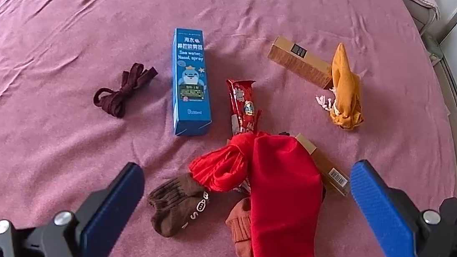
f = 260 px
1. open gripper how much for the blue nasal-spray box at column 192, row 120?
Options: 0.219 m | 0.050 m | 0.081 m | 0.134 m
0.050 m
